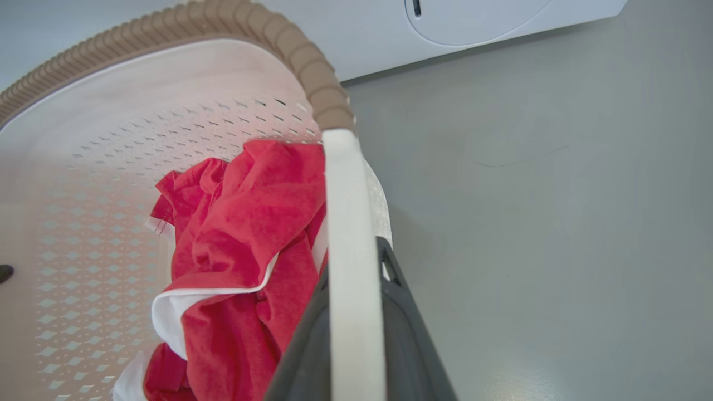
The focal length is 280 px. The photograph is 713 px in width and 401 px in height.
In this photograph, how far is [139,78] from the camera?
14.8cm

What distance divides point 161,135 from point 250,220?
0.382ft

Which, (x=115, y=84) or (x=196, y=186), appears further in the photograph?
(x=196, y=186)

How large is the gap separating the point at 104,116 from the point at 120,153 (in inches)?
1.83

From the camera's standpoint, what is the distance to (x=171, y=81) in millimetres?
153

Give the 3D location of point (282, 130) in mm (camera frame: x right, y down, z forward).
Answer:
(-49, -62, 183)

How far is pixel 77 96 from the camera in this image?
6.03 inches

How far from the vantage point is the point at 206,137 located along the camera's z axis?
0.668 ft

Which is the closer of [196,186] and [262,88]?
[262,88]

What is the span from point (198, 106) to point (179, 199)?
0.10m

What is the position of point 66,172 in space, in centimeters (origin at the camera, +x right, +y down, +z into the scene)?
(-22.7, -4.0, 20.7)

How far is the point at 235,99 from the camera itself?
16.7 cm

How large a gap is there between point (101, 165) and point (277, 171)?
0.17 m

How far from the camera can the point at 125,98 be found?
0.16 meters

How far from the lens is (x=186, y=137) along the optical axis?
203 millimetres

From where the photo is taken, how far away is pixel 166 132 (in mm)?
197
